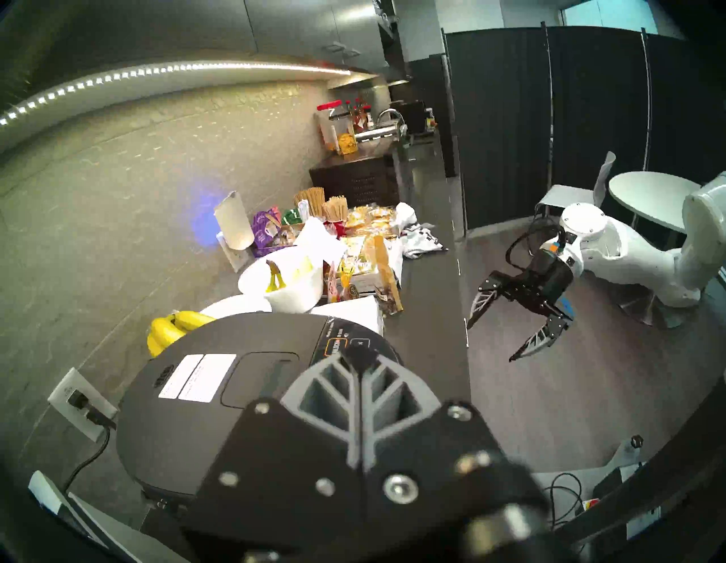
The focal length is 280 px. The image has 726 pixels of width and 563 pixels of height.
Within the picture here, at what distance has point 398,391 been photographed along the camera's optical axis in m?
0.089

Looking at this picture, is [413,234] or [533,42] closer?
[413,234]

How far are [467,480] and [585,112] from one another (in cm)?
296.0

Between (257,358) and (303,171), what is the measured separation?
1.094m

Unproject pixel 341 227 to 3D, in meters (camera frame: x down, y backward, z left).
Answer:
(-0.195, -1.019, 0.074)

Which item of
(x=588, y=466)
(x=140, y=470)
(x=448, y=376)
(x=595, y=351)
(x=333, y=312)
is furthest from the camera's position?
(x=595, y=351)

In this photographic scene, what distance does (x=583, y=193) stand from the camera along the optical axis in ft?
6.279

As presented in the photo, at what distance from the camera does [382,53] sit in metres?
1.267

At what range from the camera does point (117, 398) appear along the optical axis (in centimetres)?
42.4

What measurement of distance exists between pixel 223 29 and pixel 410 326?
66.7 centimetres

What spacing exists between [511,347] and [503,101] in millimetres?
1939

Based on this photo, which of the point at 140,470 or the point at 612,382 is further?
the point at 612,382

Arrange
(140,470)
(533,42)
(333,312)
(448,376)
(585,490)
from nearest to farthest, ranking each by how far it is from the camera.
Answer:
1. (140,470)
2. (448,376)
3. (333,312)
4. (585,490)
5. (533,42)

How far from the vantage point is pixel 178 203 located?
1.933 ft

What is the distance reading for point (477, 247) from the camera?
2.412 m

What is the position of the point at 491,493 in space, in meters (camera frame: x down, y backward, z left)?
(0.044, -0.049, -0.027)

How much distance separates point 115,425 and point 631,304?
2.472m

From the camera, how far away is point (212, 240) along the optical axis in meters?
0.689

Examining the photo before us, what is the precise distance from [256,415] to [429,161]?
2.200 m

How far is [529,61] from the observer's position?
184.0 cm

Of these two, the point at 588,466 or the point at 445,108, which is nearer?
the point at 588,466

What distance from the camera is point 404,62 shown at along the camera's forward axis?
246.0 cm

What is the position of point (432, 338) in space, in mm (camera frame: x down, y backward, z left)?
(140, -650, -171)
